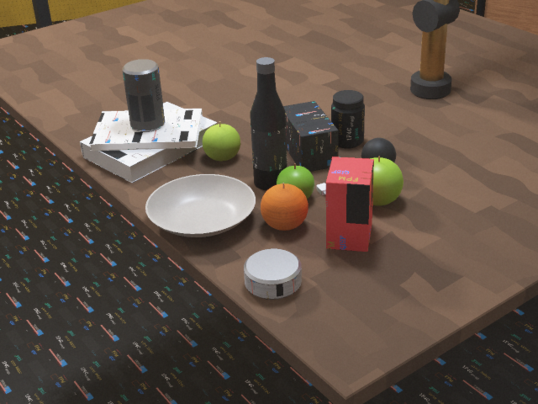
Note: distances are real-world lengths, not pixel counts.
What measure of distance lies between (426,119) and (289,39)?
526 millimetres

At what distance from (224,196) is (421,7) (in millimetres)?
581

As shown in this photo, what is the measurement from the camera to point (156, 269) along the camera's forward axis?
2745mm

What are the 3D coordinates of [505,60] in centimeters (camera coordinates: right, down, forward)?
(53.8, -32.2, 189.0)

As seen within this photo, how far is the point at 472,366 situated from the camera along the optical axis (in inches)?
90.97

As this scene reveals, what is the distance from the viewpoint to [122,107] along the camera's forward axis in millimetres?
1763

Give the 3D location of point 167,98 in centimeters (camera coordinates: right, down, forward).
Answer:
(-21.8, -22.2, 178.9)

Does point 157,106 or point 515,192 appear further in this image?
point 157,106

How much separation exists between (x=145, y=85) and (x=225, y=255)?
389 millimetres

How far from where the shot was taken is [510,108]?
1.687m

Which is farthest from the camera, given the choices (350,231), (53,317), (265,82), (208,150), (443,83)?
(53,317)

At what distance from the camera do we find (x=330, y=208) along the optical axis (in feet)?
4.138

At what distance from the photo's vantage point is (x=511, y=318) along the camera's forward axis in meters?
2.472

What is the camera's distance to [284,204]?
130.7 cm

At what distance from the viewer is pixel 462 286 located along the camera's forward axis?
121.2cm

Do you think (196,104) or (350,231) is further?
(196,104)

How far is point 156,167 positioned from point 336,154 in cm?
33.1
